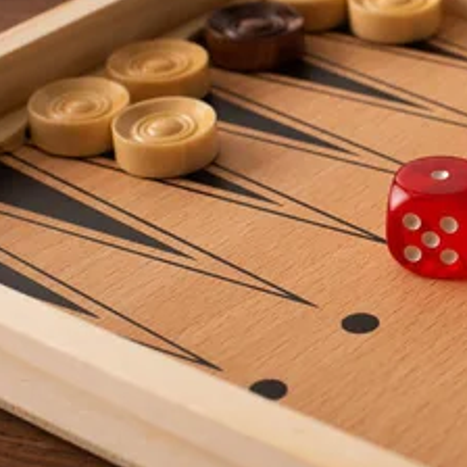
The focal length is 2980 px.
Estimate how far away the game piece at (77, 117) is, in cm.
61.1
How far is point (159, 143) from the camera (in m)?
0.602
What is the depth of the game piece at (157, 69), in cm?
63.0
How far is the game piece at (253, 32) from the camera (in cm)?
64.1
